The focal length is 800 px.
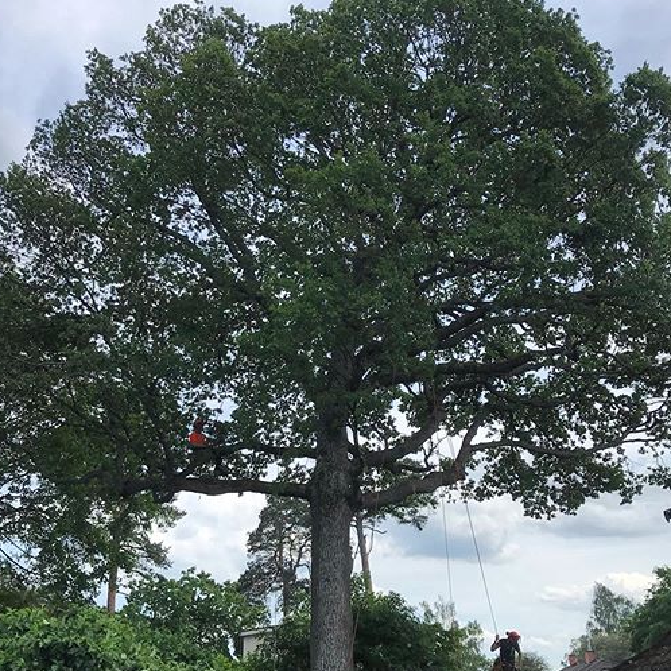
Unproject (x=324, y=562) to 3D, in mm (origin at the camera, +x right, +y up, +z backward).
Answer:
(-203, -4032, -14006)

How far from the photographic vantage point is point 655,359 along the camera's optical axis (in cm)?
1469

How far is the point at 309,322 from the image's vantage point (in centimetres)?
1161

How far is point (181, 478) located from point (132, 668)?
7.23 metres

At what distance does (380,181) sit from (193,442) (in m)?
6.05

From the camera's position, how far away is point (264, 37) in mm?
14358

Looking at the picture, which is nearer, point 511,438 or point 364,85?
point 364,85

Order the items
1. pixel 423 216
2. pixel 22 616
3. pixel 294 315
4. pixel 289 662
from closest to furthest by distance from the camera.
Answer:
pixel 22 616 < pixel 294 315 < pixel 423 216 < pixel 289 662

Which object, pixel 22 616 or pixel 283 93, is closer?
pixel 22 616

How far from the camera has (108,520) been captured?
2133 cm

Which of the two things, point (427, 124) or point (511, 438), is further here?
point (511, 438)

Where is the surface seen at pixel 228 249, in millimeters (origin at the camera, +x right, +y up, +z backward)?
(-2075, 1652, -15471)

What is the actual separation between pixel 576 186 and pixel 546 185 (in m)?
0.97

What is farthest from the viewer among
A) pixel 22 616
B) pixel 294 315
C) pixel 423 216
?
pixel 423 216

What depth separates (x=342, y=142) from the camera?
14195mm

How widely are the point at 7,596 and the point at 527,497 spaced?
14027mm

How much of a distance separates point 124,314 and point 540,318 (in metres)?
7.82

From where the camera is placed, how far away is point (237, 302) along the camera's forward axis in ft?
50.1

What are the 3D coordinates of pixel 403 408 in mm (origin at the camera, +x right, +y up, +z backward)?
(1267, -1371, -14819)

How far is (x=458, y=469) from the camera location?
15046 millimetres

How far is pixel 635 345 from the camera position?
15.1 m

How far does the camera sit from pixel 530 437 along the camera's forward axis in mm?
15935

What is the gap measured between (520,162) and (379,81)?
2.89 metres
